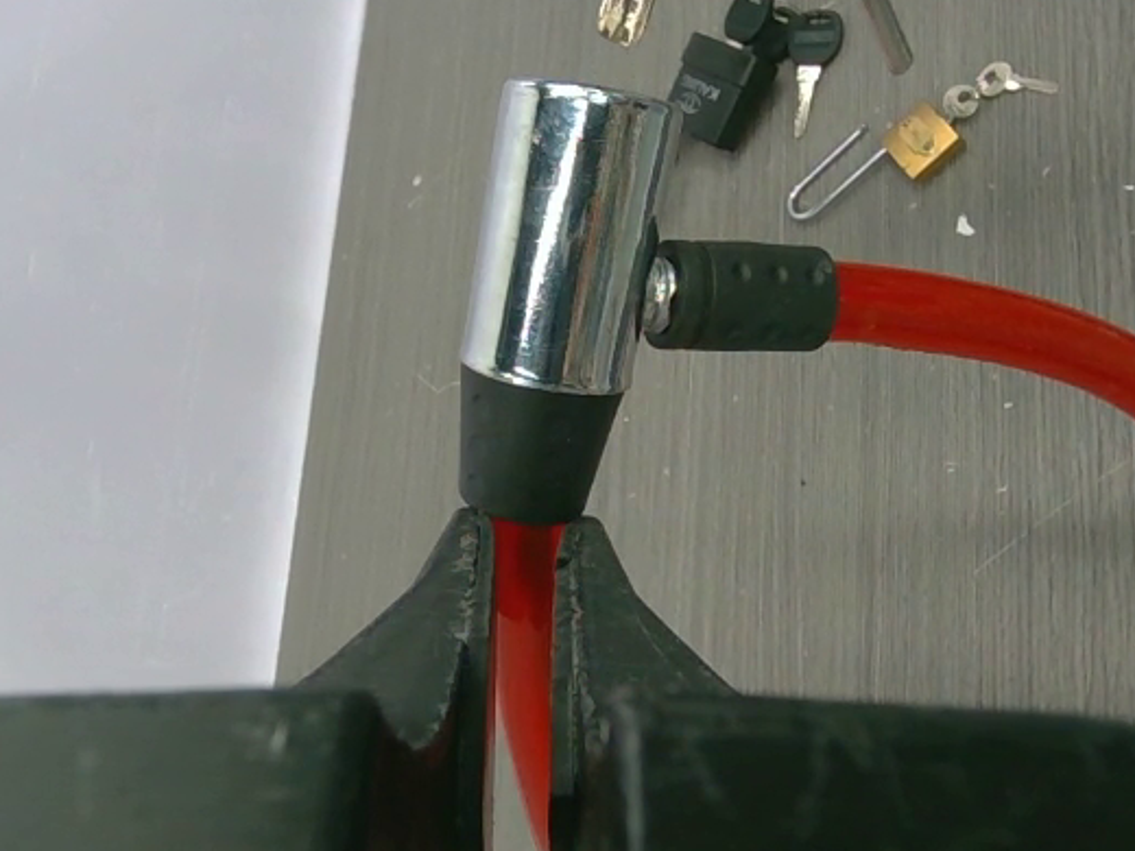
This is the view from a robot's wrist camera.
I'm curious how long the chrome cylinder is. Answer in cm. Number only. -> 3.9
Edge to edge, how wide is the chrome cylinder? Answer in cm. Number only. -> 2.2
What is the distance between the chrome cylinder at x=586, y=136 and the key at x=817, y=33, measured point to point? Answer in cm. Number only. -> 41.4
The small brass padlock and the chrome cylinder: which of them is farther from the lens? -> small brass padlock
